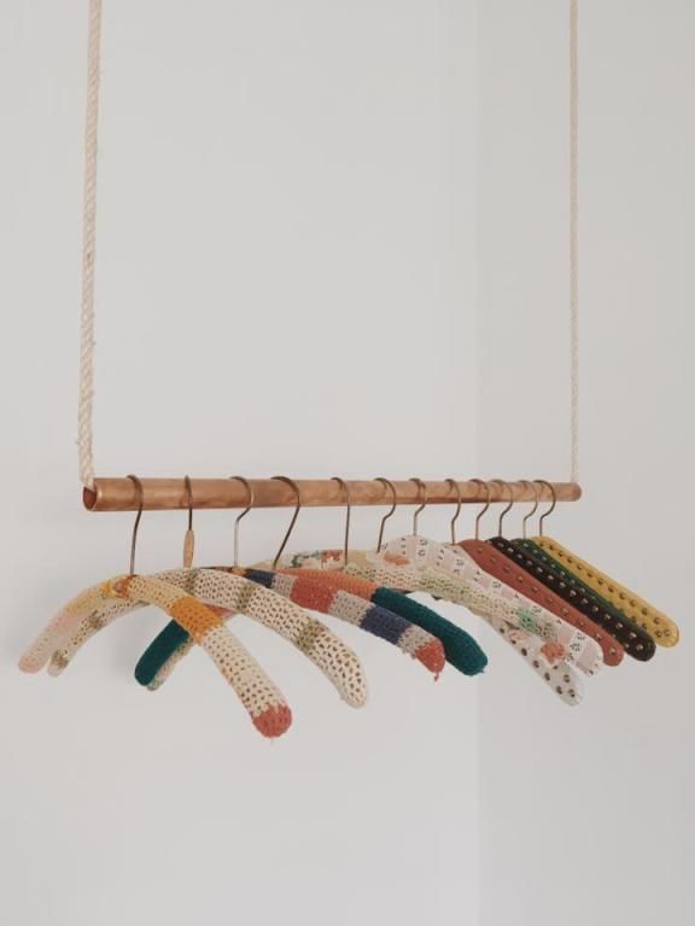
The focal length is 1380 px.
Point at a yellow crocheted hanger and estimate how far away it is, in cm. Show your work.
Pixel: (608, 586)
Endpoints: (538, 525), (676, 643)
Size in the image = √((676 − 538)² + (643 − 525)²) = 182 px
Physical size ≈ 22.9 cm
Distance = focal length × physical size / size in the image = 1380 × 22.9 / 182 = 173.6 cm
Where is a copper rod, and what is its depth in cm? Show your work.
Pixel: (308, 488)
Endpoints: (83, 496), (579, 492)
Size in the image = √((579 − 83)² + (496 − 492)²) = 496 px
Physical size ≈ 54.7 cm
Distance = focal length × physical size / size in the image = 1380 × 54.7 / 496 = 152.2 cm
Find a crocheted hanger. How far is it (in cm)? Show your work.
Pixel: (226, 608)
Endpoints: (74, 610), (354, 654)
Size in the image = √((354 − 74)² + (654 − 610)²) = 283 px
Physical size ≈ 27.7 cm
Distance = focal length × physical size / size in the image = 1380 × 27.7 / 283 = 135.1 cm
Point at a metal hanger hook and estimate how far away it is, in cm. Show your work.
Pixel: (136, 520)
Endpoints: (132, 574), (136, 476)
Size in the image = √((136 − 132)² + (574 − 476)²) = 98 px
Physical size ≈ 10.0 cm
Distance = focal length × physical size / size in the image = 1380 × 10.0 / 98 = 140.8 cm
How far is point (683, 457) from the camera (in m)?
2.164
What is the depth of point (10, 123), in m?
1.655
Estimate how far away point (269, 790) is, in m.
1.978
